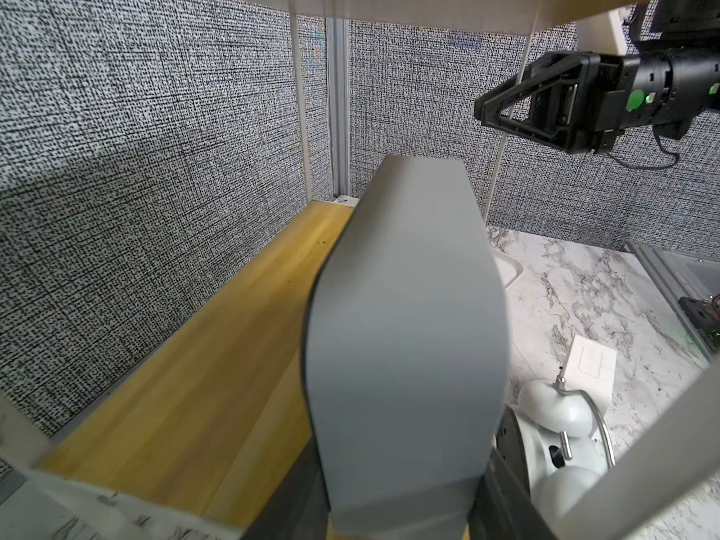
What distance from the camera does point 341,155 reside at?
30.94 inches

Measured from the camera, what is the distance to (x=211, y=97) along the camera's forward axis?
0.444 metres

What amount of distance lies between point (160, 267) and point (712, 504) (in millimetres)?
653

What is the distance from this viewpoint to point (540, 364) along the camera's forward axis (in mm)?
372

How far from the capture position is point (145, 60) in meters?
0.360

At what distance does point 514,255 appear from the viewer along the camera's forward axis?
0.578 m

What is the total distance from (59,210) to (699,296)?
0.923 m

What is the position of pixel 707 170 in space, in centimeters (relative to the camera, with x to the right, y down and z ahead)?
(69.3, -18.7, 52.8)

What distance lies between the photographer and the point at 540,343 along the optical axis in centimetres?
40.1

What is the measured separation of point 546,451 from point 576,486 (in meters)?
0.028

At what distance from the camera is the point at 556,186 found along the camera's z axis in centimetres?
64.6

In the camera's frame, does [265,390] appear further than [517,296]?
No

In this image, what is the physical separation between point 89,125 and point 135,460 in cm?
32.4

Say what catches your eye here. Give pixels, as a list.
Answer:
- grey clock (401, 327)

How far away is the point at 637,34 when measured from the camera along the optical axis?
0.786ft

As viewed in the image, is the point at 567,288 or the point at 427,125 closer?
the point at 567,288

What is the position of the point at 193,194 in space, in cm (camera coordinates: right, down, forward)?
(-22.7, -9.8, 45.0)

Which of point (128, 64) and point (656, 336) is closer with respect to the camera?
point (128, 64)
